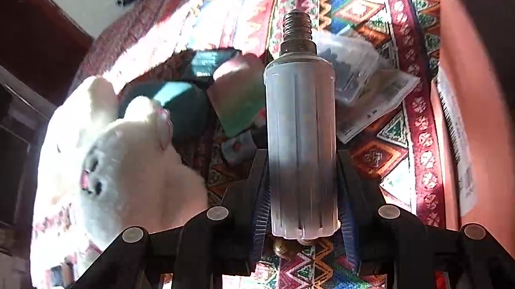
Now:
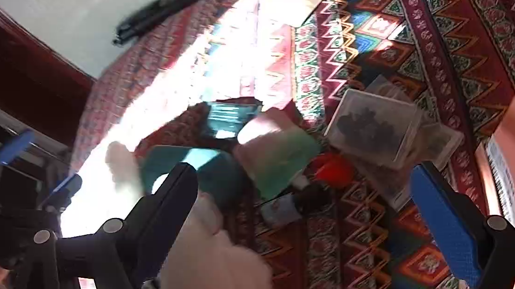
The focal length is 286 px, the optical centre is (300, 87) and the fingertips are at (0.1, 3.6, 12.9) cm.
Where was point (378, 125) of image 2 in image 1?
[337, 64]
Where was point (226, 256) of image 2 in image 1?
[168, 170]
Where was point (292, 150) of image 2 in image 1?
[257, 93]
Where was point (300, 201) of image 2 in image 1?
[257, 137]
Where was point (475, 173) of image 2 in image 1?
[430, 118]
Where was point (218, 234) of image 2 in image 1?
[167, 149]
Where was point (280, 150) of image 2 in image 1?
[247, 91]
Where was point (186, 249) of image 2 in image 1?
[134, 158]
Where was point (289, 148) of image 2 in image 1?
[255, 91]
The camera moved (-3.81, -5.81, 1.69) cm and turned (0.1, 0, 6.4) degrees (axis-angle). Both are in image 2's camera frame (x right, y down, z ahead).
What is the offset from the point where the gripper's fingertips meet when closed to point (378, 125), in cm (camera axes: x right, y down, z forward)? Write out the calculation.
Match in image 1: (337, 64)
Lens distortion: small
Corrected for the turn = (337, 64) rotated by (-0.1, 0, -6.4) degrees = (334, 61)
Disparity in y = 61 − 125 = -64 px
Pixels from centre = 61 − 87 = -26 px
Depth = (focal length × move down − pixels from centre × move ahead) / disparity = (286 × (-5.81) − (-26) × 1.69) / (-64) = (-1661.66 − (-43.94)) / (-64) = -1617.72 / (-64) = 25.3 cm
Right of the camera ≈ 7.1 cm
Down from the camera ≈ 3.5 cm
From the fingertips = (right, down, depth) − fingertips = (7.1, 3.5, 25.3) − (0.1, 3.6, 12.9) = (7.0, -0.1, 12.4) cm
Would the fingertips close on that exact spot? no
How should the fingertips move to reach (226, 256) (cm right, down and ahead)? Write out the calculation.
Match in image 1: (168, 170)
Lens distortion: too large to triangulate
Depth ≈ 18.2 cm
Right of the camera ≈ -5.6 cm
Down from the camera ≈ 12.7 cm
From the fingertips = (right, down, depth) − fingertips = (-5.6, 12.7, 18.2) − (0.1, 3.6, 12.9) = (-5.7, 9.1, 5.3) cm
Would the fingertips close on that exact spot? no
